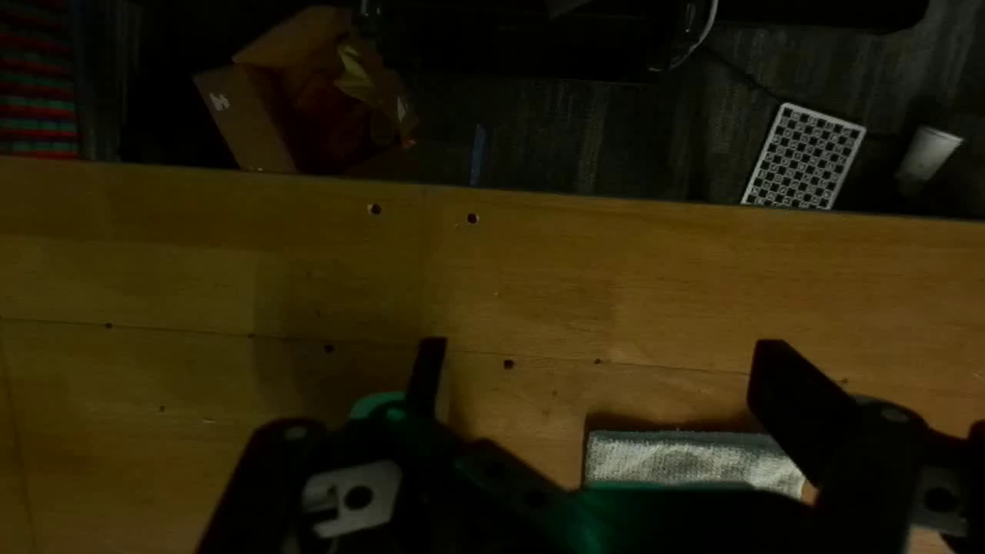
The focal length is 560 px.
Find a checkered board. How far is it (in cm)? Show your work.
Pixel: (812, 141)
Edges: (763, 148), (843, 181)
Apparent span = sqrt((843 - 763)^2 + (181 - 148)^2) = 87 px
Actual span: about 20.4 cm
Depth = focal length * actual span / apparent span = 560 * 20.4 / 87 = 131.3 cm
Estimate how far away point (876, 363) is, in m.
0.481
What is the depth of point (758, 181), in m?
1.342
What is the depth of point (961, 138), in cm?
128.4
